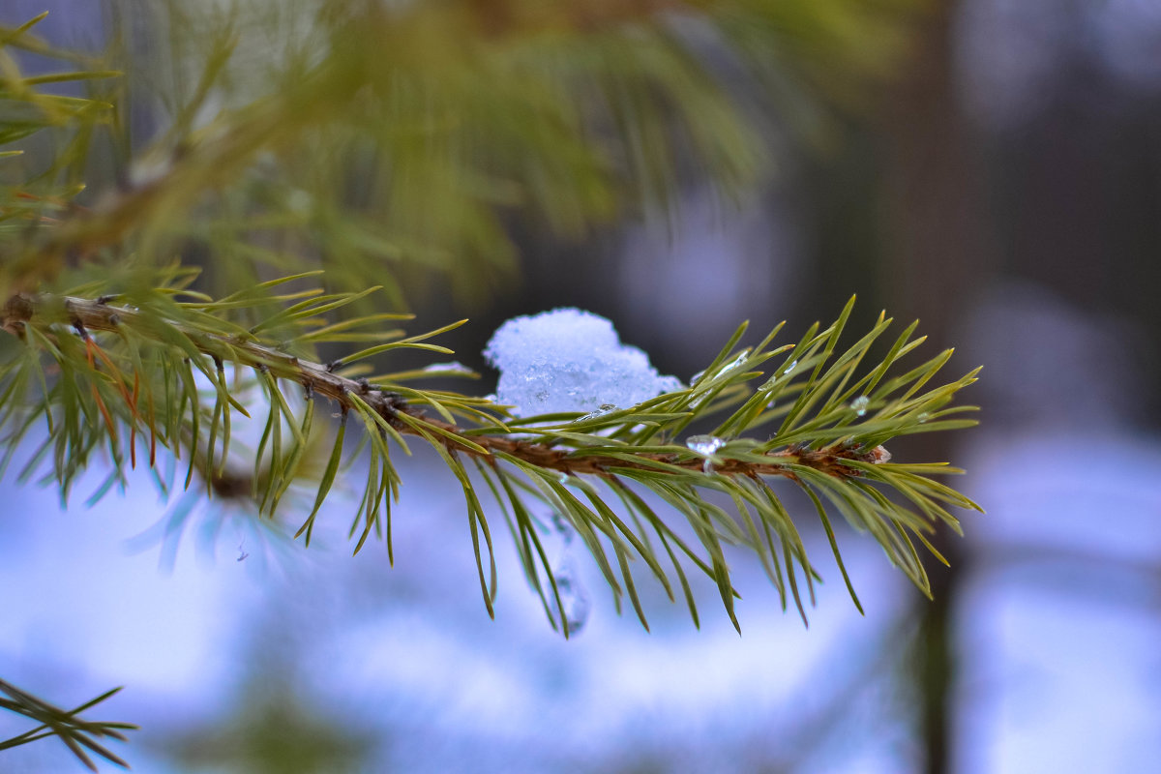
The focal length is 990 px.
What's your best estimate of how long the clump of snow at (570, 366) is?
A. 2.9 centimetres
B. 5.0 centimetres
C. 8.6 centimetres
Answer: B
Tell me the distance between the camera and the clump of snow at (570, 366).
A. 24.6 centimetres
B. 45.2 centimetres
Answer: A
